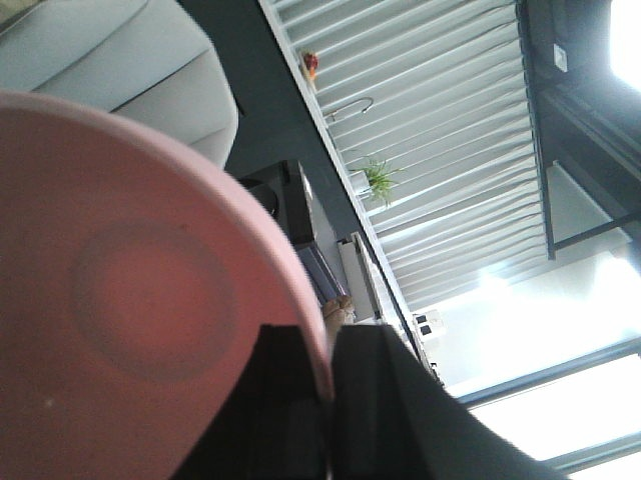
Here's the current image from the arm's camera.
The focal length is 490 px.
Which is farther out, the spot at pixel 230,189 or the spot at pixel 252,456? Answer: The spot at pixel 230,189 is farther.
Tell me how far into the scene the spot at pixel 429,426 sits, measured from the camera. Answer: It's 3.2 inches away.
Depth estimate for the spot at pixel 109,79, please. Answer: It's 38.0 inches away.
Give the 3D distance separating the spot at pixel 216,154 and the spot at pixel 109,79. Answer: Approximately 10.0 inches.
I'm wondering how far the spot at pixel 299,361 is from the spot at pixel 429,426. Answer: Just about 1.3 inches.
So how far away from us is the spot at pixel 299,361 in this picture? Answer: Somewhere near 4.1 inches.
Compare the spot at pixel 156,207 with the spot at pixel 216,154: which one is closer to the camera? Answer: The spot at pixel 156,207, it seems.
